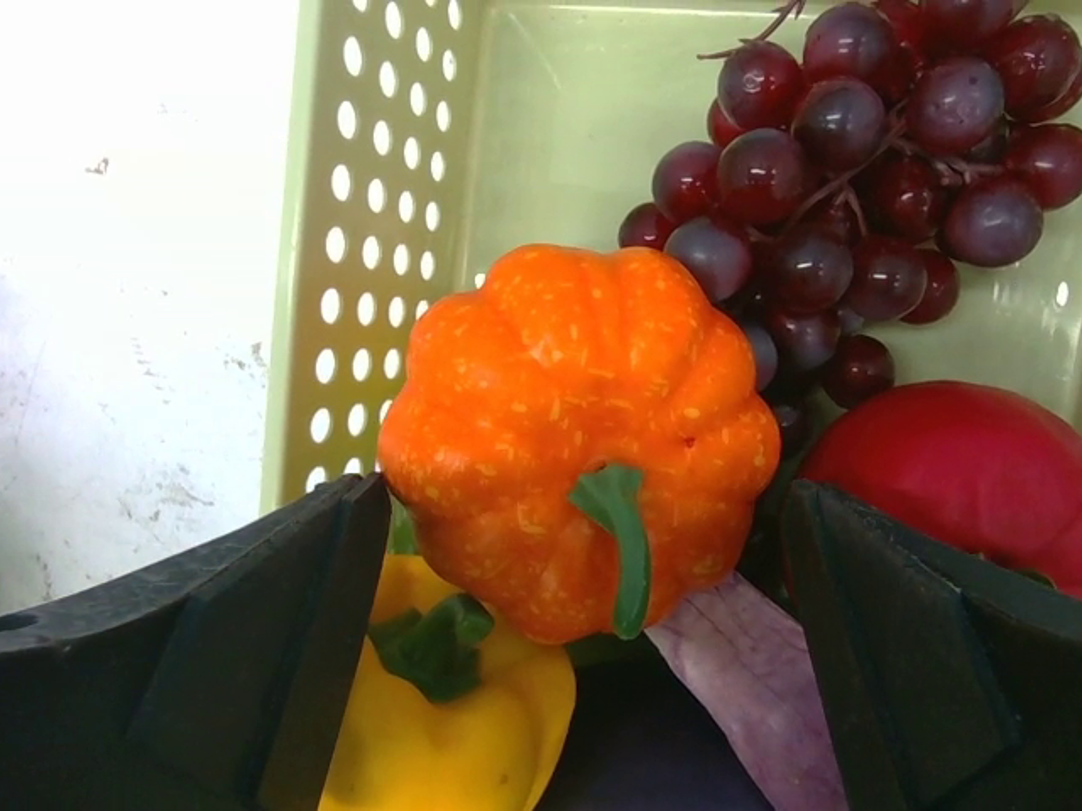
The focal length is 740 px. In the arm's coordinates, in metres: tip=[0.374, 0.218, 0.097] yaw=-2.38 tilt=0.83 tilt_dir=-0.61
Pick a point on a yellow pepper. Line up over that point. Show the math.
Yellow pepper: at (462, 693)
Going straight down, the gripper lands at: (583, 494)
Error right in the image ~ -0.020 m
Error up in the image ~ -0.037 m
Image right, in the arm's axes = (cos(yaw), sin(yaw)) = (cos(-2.38), sin(-2.38)) = (-0.724, -0.690)
Image up, in the arm's axes = (-sin(yaw), cos(yaw)) = (0.690, -0.724)
Move = error right * image right + error up * image up = -0.020 * (-0.724, -0.690) + (-0.037) * (0.690, -0.724) = (-0.011, 0.041) m
Goal = tip + move = (0.374, 0.218) + (-0.011, 0.041) = (0.363, 0.259) m
Distance to move = sqrt((-0.011)**2 + 0.041**2) = 0.042 m
Already lined up (within 0.02 m)? 0.042 >= 0.02, so no
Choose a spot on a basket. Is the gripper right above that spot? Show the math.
Basket: at (491, 110)
Going straight down, the gripper lands at: (583, 494)
Error right in the image ~ -0.051 m
Error up in the image ~ 0.108 m
Image right, in the arm's axes = (cos(yaw), sin(yaw)) = (cos(-2.38), sin(-2.38)) = (-0.724, -0.690)
Image up, in the arm's axes = (-sin(yaw), cos(yaw)) = (0.690, -0.724)
Move = error right * image right + error up * image up = -0.051 * (-0.724, -0.690) + 0.108 * (0.690, -0.724) = (0.111, -0.043) m
Goal = tip + move = (0.374, 0.218) + (0.111, -0.043) = (0.485, 0.175) m
Distance to move = sqrt(0.111**2 + (-0.043)**2) = 0.119 m
Lined up (within 0.02 m)? 0.119 >= 0.02, so no
